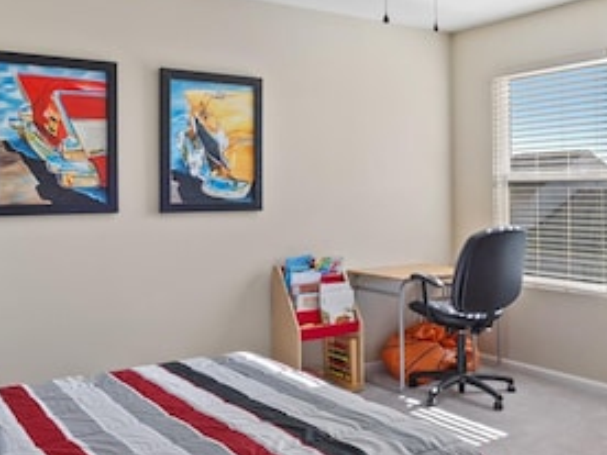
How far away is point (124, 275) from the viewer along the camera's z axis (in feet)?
12.8

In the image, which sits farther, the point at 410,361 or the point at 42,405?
the point at 410,361

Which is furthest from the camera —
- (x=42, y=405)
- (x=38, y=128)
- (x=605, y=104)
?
(x=605, y=104)

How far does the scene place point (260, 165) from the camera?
4.35 metres

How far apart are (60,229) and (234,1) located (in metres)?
1.75

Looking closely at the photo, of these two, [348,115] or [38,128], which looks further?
[348,115]

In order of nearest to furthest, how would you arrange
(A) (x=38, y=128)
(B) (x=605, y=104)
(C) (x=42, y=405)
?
(C) (x=42, y=405)
(A) (x=38, y=128)
(B) (x=605, y=104)

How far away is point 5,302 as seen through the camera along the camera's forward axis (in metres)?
3.55

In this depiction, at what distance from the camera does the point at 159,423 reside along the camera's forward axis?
2.35m

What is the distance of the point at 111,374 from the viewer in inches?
117

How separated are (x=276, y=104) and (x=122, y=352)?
1801mm

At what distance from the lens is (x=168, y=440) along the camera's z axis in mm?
2196

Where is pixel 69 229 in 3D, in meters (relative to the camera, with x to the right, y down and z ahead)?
(-1.27, 0.00, 3.72)

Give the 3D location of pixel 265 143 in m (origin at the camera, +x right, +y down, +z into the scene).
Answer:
(-0.25, -0.55, 4.39)

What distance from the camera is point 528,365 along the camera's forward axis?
4.86 m

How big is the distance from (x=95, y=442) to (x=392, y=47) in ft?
12.0

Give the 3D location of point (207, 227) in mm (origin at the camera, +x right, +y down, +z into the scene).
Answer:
(-586, -9, 4191)

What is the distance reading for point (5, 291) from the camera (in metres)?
3.55

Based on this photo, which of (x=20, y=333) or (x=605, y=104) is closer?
(x=20, y=333)

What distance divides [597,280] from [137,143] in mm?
2998

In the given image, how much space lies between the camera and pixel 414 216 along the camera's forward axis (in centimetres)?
516

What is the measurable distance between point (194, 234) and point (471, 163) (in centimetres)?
228

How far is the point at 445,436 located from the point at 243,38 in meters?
2.89
